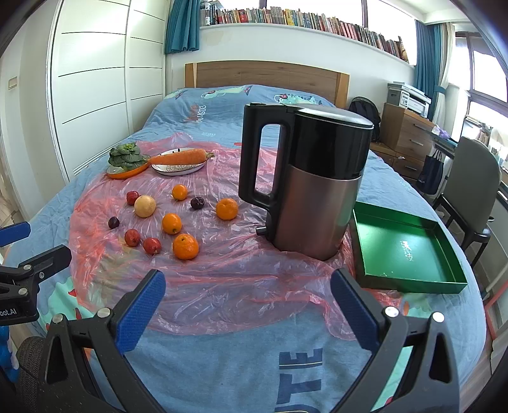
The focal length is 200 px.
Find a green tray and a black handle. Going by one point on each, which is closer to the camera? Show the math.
Green tray: at (401, 251), depth ≈ 31.7 cm
Black handle: at (258, 115), depth ≈ 21.6 cm
Compare the depths: 21.6 < 31.7
Closer: black handle
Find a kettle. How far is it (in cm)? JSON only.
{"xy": [323, 142], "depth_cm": 21.2}
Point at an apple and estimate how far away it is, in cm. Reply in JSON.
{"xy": [152, 246], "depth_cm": 30.7}
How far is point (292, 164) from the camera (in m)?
0.26
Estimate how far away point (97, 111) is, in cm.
86.3
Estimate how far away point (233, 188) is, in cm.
46.0
